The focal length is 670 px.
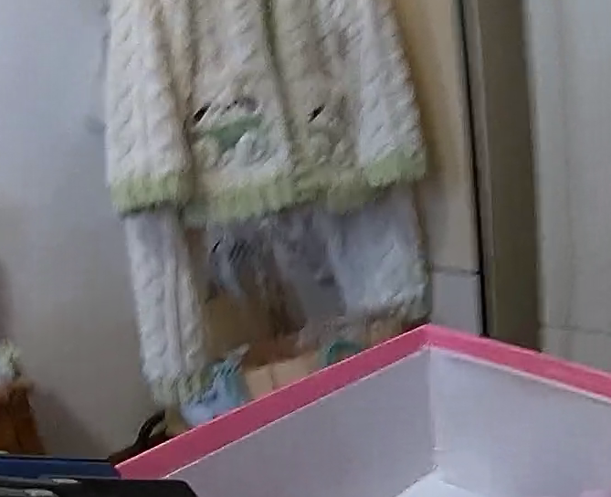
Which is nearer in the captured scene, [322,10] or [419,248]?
[322,10]

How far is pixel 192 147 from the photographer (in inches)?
42.06

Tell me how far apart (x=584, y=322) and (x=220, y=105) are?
0.686 m

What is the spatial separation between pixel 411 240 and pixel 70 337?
2.802 ft

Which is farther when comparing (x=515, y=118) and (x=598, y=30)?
(x=515, y=118)

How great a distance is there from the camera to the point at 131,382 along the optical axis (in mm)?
1699

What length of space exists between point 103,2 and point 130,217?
30.05 inches

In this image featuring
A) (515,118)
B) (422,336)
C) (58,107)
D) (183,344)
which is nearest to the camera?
(422,336)

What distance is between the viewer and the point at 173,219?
3.640 ft

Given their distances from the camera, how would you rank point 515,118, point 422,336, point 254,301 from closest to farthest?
point 422,336
point 515,118
point 254,301

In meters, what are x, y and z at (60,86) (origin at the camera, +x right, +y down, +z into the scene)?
(-0.588, -0.403, 1.532)

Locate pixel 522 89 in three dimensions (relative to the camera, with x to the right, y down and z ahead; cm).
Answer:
(41.0, -32.1, 126.2)

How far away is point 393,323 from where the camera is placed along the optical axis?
4.460 ft

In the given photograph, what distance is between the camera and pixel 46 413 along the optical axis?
155.7 centimetres

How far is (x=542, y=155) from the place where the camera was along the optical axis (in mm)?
1044

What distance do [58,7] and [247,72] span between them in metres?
0.720

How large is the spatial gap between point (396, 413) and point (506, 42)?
101.7 centimetres

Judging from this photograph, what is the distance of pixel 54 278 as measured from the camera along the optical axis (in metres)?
1.569

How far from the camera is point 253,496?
1.129ft

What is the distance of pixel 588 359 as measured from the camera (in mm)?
1056

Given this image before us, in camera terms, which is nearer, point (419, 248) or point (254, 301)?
point (419, 248)

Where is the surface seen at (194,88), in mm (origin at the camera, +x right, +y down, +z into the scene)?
(-180, -258, 1060)

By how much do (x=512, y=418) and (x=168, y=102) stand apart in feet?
2.642
